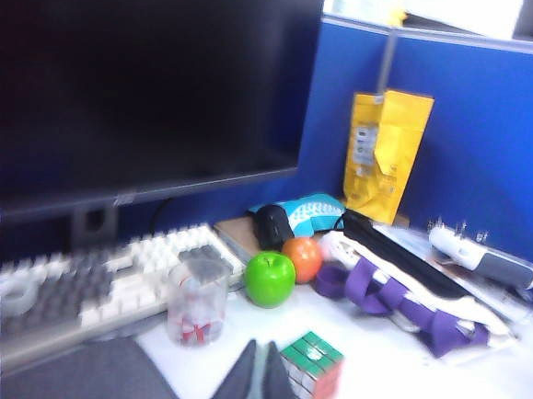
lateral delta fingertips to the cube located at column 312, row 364 right 2 cm
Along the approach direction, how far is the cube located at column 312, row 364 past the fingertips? 24 cm
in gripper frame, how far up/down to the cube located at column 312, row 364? down 32 cm
